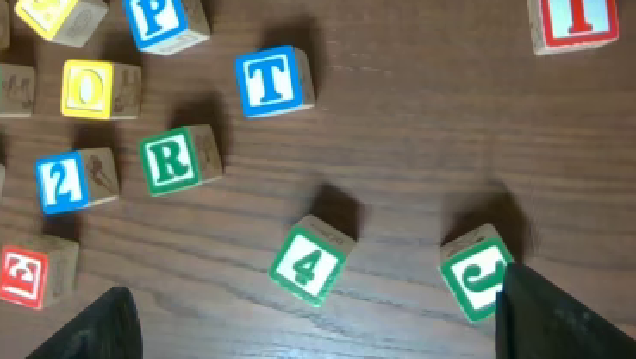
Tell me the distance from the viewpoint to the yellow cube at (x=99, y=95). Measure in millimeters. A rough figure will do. about 292 millimeters
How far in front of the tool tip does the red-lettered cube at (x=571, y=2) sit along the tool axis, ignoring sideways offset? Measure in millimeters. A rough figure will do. about 166 millimeters
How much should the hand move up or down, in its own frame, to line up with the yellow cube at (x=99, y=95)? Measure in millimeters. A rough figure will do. down: 39 millimeters
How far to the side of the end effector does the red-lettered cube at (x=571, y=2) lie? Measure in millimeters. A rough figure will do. right: 113 millimeters
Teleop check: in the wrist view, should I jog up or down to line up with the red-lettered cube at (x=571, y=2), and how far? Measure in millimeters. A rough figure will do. up: 17 millimeters
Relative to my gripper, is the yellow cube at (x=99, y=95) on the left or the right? left
